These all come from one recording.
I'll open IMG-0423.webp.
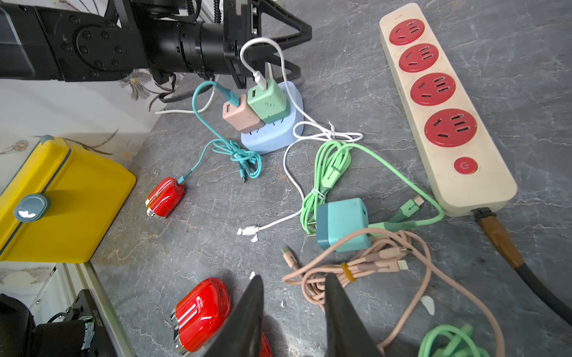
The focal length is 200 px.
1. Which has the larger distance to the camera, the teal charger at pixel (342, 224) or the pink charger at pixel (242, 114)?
The pink charger
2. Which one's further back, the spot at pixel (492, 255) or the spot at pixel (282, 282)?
The spot at pixel (282, 282)
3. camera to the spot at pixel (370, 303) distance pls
About 17.9 cm
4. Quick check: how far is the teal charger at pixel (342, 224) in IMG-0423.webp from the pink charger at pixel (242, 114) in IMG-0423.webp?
About 18.4 cm
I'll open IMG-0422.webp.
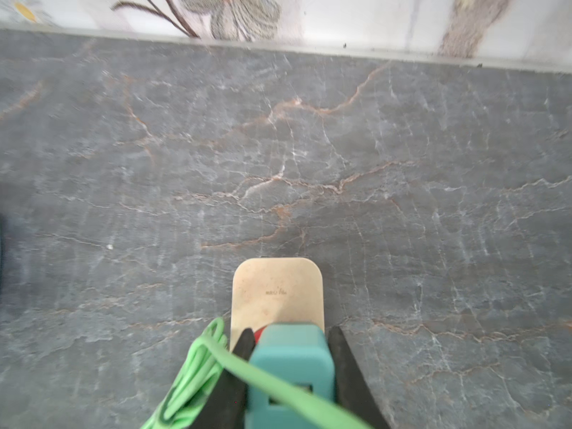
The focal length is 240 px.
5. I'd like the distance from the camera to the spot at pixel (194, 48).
About 24.3 cm
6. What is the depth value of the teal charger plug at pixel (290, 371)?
About 7.2 cm
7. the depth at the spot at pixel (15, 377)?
About 18.1 cm
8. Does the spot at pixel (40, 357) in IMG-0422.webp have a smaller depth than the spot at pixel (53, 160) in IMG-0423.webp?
Yes
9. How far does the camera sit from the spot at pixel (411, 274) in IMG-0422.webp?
About 16.4 cm
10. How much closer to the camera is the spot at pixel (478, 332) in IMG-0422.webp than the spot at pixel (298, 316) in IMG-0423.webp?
5.3 cm
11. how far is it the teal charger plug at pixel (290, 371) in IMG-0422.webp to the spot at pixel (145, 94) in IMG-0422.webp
About 26.5 cm
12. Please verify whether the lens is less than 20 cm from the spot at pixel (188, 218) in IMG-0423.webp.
No
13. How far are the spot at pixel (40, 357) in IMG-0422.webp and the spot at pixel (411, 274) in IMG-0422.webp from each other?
About 27.3 cm
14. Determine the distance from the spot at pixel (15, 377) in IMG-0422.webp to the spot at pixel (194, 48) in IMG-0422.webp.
About 29.5 cm
